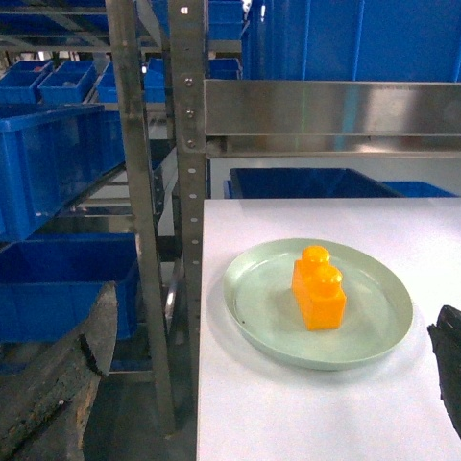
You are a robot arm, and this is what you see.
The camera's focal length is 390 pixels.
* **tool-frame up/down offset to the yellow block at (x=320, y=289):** 0.138 meters down
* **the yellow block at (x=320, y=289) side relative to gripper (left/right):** right
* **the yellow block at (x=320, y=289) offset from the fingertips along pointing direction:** 0.190 meters
